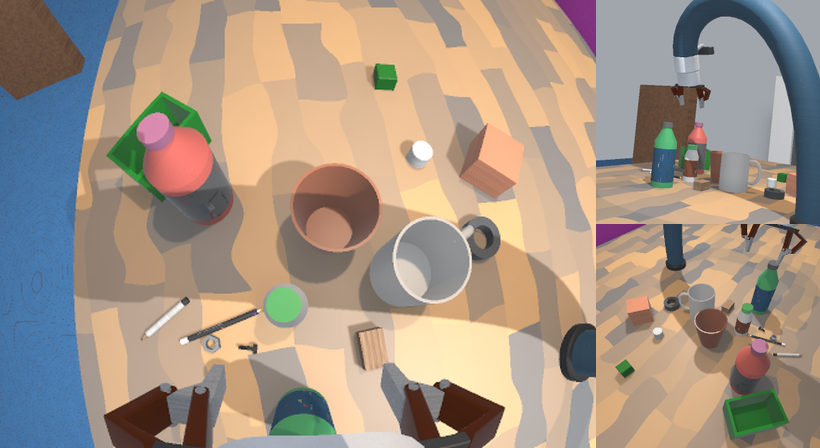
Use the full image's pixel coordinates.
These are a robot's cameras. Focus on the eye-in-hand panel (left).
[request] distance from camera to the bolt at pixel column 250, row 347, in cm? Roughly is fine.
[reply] 35 centimeters, roughly.
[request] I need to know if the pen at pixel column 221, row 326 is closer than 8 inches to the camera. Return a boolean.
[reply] false
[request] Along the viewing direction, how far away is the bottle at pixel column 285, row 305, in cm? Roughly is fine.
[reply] Looks like 27 centimeters.
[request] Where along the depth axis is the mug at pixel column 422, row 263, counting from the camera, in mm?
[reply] I'd say 381 millimeters.
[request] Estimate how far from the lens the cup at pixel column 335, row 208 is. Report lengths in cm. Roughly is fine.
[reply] About 40 centimeters from the camera.
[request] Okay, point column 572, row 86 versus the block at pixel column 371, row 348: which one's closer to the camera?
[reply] The block at pixel column 371, row 348 is closest.
